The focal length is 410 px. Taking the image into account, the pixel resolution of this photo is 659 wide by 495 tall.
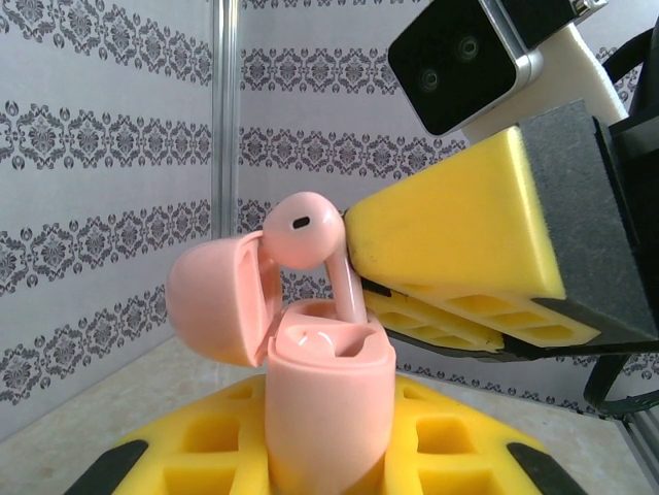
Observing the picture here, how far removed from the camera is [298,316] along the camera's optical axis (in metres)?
0.080

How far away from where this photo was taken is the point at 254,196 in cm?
77.7

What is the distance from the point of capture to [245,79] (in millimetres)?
732

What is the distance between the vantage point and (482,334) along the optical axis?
4.37 inches

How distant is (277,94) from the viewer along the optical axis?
2.357ft

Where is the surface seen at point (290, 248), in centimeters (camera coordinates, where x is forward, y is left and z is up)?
(8.0, 0.6, 0.1)

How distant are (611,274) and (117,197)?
60.1 centimetres

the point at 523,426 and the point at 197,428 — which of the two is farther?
the point at 523,426

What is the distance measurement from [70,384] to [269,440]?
1.937 feet

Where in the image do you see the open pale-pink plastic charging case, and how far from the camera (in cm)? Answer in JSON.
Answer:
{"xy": [330, 402], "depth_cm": 5.7}

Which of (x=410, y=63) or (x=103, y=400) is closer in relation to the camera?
(x=410, y=63)

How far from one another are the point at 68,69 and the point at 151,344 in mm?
422

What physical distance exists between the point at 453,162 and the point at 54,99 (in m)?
0.531

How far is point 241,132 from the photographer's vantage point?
757 mm

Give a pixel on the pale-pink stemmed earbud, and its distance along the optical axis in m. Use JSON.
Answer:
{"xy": [301, 227], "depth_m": 0.079}

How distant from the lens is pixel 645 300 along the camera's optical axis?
0.281 feet

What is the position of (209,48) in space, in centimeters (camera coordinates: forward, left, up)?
(70.7, 19.9, 35.4)

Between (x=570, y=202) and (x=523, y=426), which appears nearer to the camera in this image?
(x=570, y=202)

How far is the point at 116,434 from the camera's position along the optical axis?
1.569 feet
